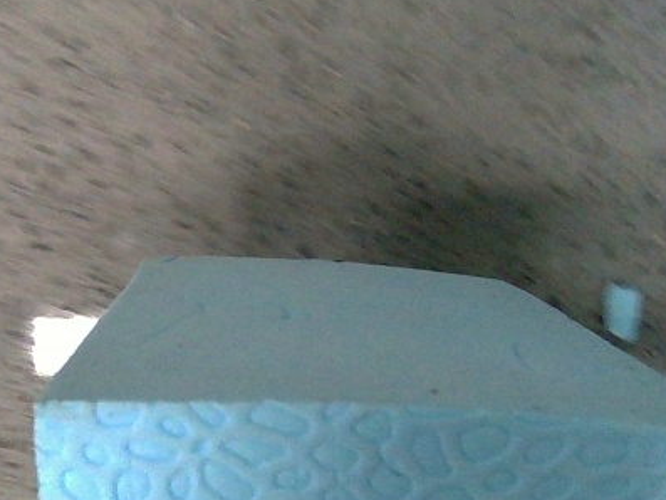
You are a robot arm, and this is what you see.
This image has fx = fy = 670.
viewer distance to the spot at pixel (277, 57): 13 cm
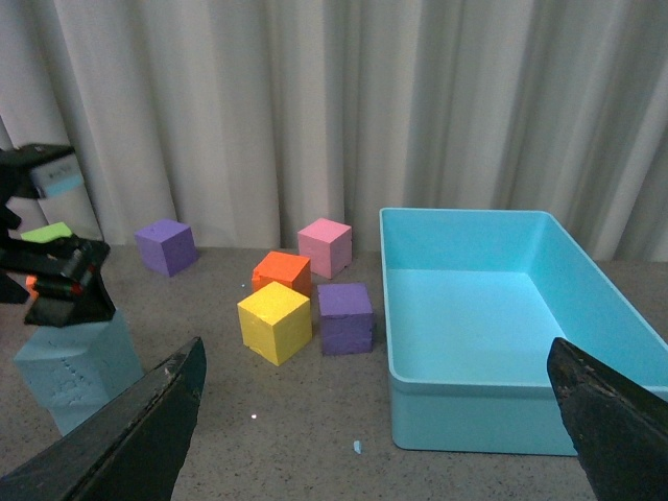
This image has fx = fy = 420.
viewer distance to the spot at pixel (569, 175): 63 cm
